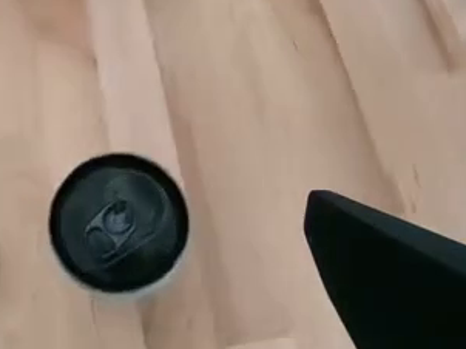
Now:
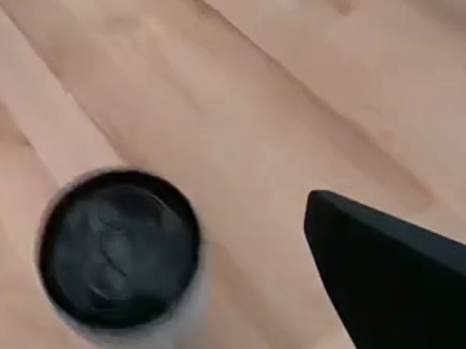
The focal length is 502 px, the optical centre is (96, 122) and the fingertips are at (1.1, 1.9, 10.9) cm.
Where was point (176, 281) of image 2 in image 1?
[154, 265]
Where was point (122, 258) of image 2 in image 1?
[117, 232]
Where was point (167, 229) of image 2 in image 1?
[162, 224]
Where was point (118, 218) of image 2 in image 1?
[128, 198]
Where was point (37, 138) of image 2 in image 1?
[105, 62]
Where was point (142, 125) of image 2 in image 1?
[201, 94]
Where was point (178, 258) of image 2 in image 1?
[162, 249]
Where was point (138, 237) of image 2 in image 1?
[137, 220]
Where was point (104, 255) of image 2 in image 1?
[103, 223]
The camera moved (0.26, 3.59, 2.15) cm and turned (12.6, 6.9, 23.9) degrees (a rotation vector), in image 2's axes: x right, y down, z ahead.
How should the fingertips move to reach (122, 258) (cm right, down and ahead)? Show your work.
Same point in image 1: (117, 232)
Lens distortion: small
Without the rotation = (117, 232) rotated by (-12.6, -6.9, -23.9) degrees = (127, 345)
Shift in y = 345 - 258 = 87 px
Pixels from centre = 345 - 122 = 223 px
Depth = (focal length * move down - pixels from centre * move ahead) / shift = (502 * 3.59 - 223 * 2.15) / 87 = (1802.18 - 479.45) / 87 = 1322.73 / 87 = 15.2 cm
Right of the camera = (x - centre x) * depth / focal length = (122 - 96) * 15.2 / 502 = 0.8 cm
Down from the camera = (y - centre y) * depth / focal length = (258 - 122) * 15.2 / 502 = 4.1 cm
Offset = (right, down, depth) - fingertips = (0.8, 4.1, 15.2) - (1.1, 1.9, 10.9) = (-0.3, 2.2, 4.3) cm
Is that point where the fingertips would close? no
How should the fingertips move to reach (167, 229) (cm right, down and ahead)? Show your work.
Same point in image 1: (162, 224)
Lens distortion: small
Without the rotation = (162, 224) rotated by (-12.6, -6.9, -23.9) degrees = (166, 315)
Shift in y = 315 - 229 = 86 px
Pixels from centre = 315 - 122 = 193 px
Depth = (focal length * move down - pixels from centre * move ahead) / shift = (502 * 3.59 - 193 * 2.15) / 86 = (1802.18 - 414.95) / 86 = 1387.23 / 86 = 16.1 cm
Right of the camera = (x - centre x) * depth / focal length = (167 - 96) * 16.1 / 502 = 2.3 cm
Down from the camera = (y - centre y) * depth / focal length = (229 - 122) * 16.1 / 502 = 3.4 cm
Offset = (right, down, depth) - fingertips = (2.3, 3.4, 16.1) - (1.1, 1.9, 10.9) = (1.2, 1.5, 5.2) cm
Is that point where the fingertips would close? no
